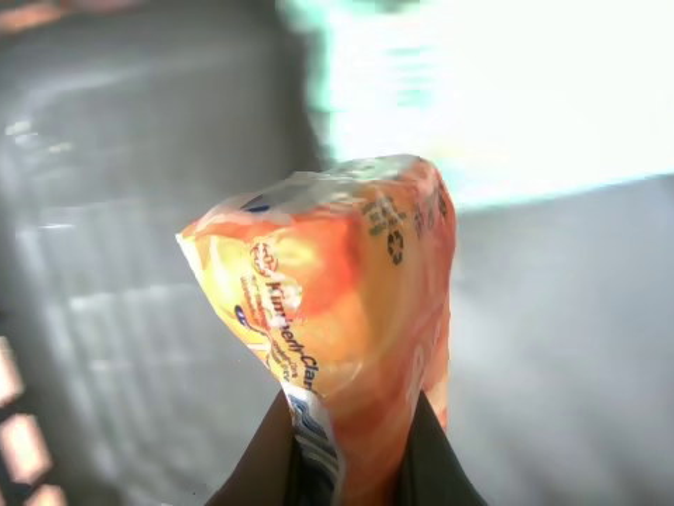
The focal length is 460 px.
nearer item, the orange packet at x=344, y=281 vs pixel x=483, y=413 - the orange packet at x=344, y=281
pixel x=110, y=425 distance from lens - 20 cm
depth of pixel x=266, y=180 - 17 cm
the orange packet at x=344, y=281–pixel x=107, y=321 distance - 16 cm
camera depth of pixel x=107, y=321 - 19 cm
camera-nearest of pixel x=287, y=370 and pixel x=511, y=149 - pixel x=287, y=370
